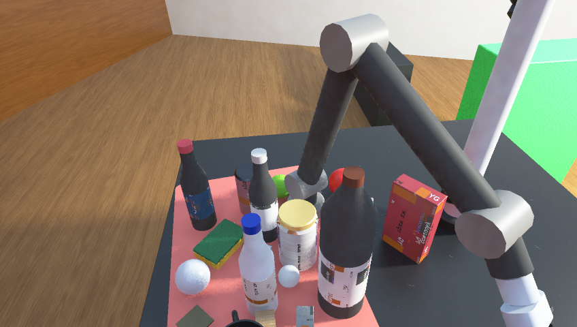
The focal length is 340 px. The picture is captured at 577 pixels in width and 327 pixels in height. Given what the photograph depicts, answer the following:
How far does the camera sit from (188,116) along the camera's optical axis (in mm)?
2694

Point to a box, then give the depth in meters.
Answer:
[412, 216], 0.672 meters

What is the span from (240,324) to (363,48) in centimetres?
46.4

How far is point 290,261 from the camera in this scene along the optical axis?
68.8 cm

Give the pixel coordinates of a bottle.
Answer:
(345, 246)

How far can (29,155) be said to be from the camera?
232.2cm

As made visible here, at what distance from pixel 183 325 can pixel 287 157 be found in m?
0.55

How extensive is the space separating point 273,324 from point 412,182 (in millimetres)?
369

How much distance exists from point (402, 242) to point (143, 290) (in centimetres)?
120.8

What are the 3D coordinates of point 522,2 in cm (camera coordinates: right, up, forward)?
(38.4, 26.4, 56.0)

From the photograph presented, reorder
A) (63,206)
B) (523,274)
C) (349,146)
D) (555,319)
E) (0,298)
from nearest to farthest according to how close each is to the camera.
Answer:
(523,274) → (555,319) → (349,146) → (0,298) → (63,206)

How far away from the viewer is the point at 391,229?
2.408 feet

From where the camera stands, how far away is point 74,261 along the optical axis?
160.9 centimetres

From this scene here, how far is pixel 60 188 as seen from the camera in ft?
6.68

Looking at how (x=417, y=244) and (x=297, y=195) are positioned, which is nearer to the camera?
(x=417, y=244)

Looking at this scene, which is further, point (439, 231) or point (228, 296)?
point (439, 231)

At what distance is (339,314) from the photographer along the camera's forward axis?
2.029ft

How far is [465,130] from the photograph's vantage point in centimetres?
112.4

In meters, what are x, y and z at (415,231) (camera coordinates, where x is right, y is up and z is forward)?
(0.254, -0.136, 0.683)
